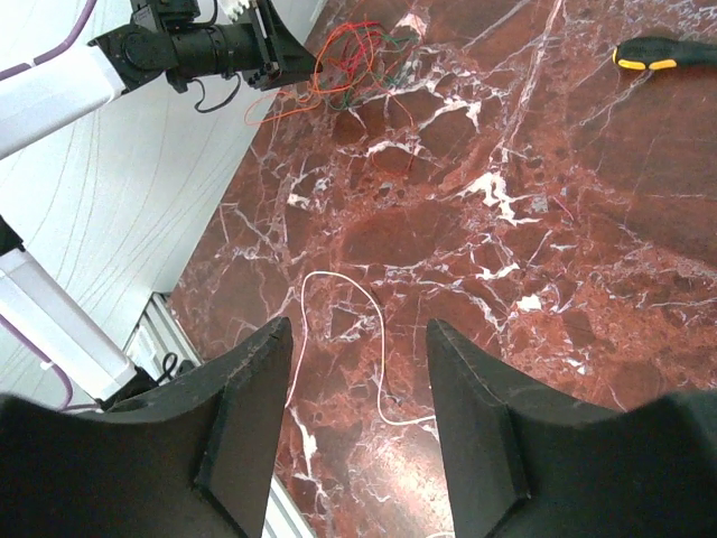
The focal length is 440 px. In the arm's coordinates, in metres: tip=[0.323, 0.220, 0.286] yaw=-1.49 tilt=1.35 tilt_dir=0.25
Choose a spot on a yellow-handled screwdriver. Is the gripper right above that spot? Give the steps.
Yellow-handled screwdriver: pixel (641, 53)
Going straight down, the gripper lands at: (560, 404)
Offset right in the image ≈ 0.122 m
Offset up in the image ≈ 0.273 m
Image right, in the arm's axes = (cos(yaw), sin(yaw)) = (cos(-1.49), sin(-1.49)) = (0.081, -0.997)
Image up, in the arm's axes = (-sin(yaw), cos(yaw)) = (0.997, 0.081)
Move = offset right × image right + offset up × image up = 0.122 × (0.081, -0.997) + 0.273 × (0.997, 0.081) = (0.282, -0.100) m
New position = tip + move = (0.323, 0.220) + (0.282, -0.100) = (0.605, 0.120) m
Distance to move = √(0.282² + (-0.100)²) = 0.299 m
Lined up (within 0.02 m)? 0.299 ≥ 0.02, so no
